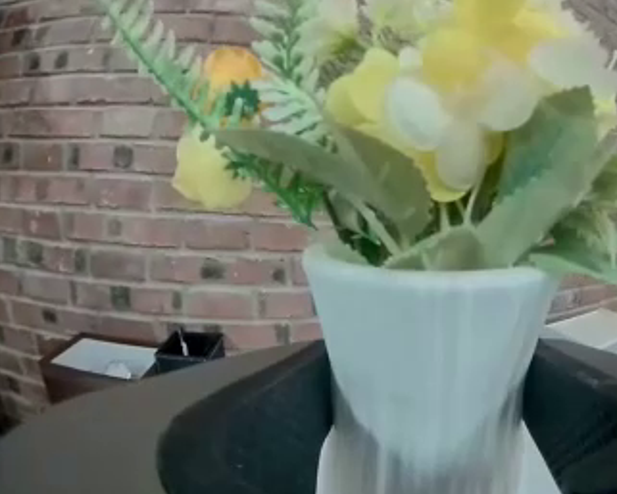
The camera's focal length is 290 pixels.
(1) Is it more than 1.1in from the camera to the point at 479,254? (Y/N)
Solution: Y
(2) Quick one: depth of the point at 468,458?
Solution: 62mm
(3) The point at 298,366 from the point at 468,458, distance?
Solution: 51mm
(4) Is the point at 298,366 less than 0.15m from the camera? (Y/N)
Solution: Y
